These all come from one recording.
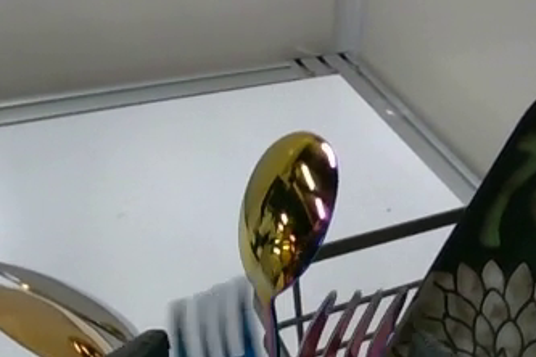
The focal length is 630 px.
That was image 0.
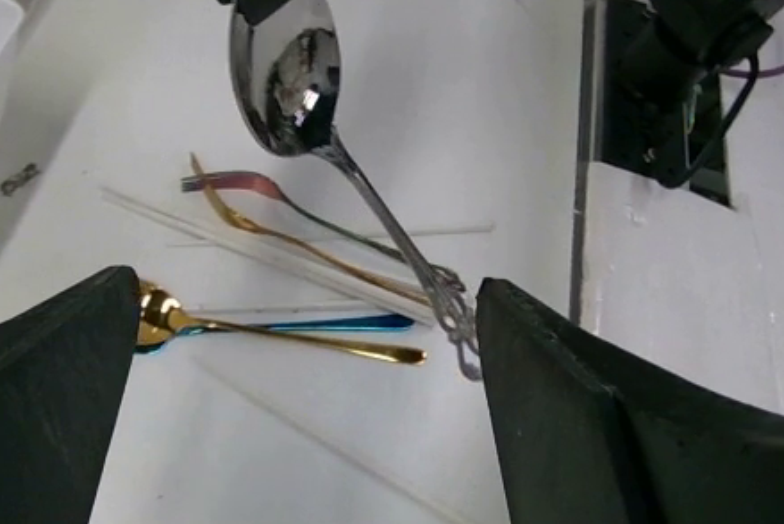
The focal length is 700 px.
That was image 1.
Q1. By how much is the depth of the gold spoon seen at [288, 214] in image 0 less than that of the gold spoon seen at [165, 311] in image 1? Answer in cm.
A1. 22 cm.

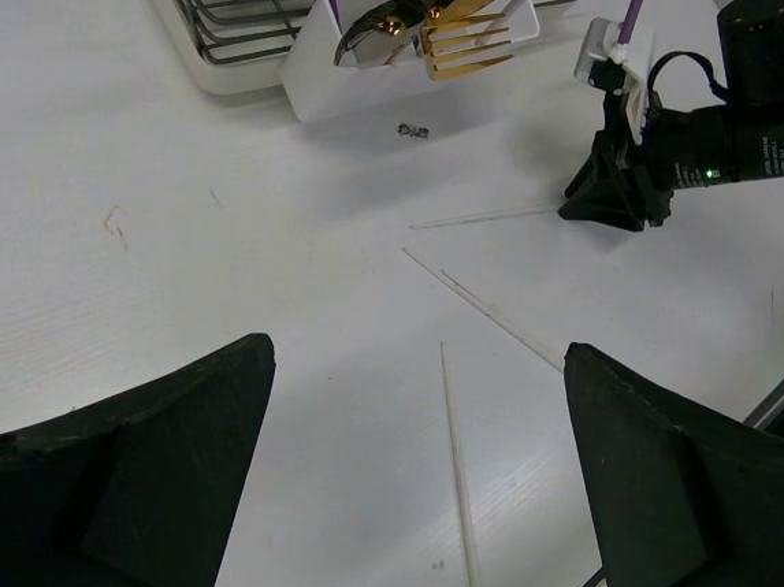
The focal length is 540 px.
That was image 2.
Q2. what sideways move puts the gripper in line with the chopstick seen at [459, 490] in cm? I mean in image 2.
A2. Right by 2 cm.

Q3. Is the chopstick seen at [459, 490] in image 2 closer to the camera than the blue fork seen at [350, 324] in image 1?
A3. Yes.

